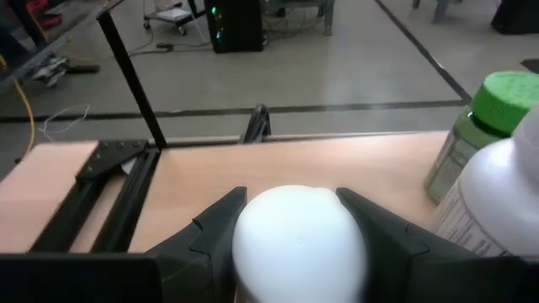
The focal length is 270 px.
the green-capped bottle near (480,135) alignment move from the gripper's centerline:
right by 12.6 cm, then up by 0.6 cm
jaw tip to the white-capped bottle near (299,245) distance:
3.7 cm
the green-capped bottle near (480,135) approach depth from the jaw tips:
7.4 cm
